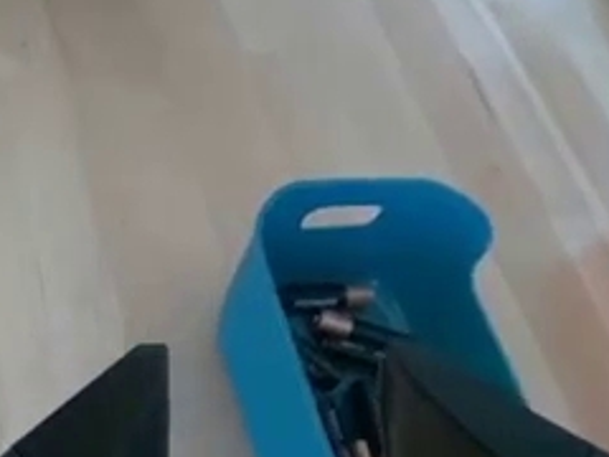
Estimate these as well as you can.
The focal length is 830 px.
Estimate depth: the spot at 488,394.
The distance between the lens and the spot at 488,394 is 0.089 m.
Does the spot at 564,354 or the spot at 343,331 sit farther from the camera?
Of the spot at 564,354 and the spot at 343,331, the more remote from the camera is the spot at 564,354.
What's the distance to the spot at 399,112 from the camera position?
The distance from the camera to the spot at 399,112 is 0.431 m.
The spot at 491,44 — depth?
The spot at 491,44 lies at roughly 0.507 m from the camera.
